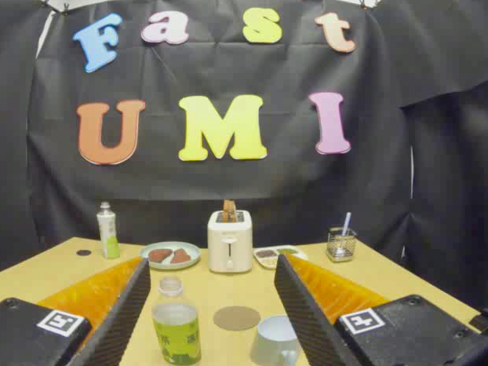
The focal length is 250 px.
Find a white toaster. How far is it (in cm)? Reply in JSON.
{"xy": [229, 240], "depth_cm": 65.9}
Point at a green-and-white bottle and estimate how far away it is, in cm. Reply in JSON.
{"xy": [108, 232], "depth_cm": 73.9}
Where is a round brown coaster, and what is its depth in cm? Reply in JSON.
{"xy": [237, 318], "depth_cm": 41.0}
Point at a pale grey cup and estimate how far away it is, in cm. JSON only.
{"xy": [277, 343], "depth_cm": 24.6}
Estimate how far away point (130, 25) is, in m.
1.05
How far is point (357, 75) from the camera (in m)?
0.99
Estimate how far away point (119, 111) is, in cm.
102.2
